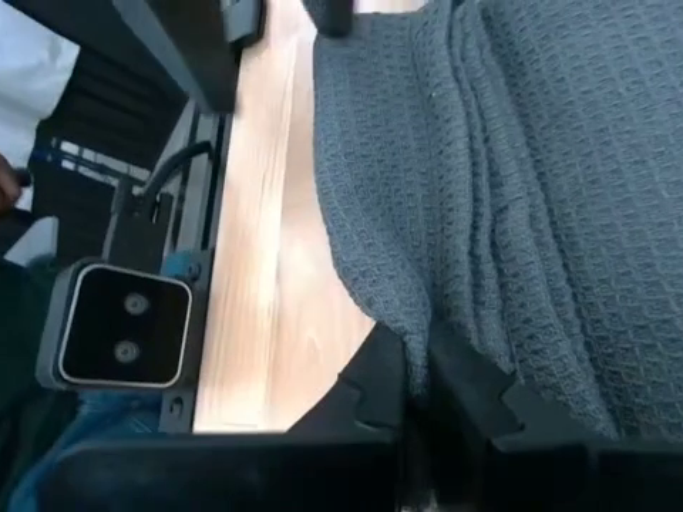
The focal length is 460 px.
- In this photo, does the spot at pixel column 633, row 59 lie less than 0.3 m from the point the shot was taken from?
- yes
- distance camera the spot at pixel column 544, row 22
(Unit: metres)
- 0.130 m
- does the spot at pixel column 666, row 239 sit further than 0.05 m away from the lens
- yes
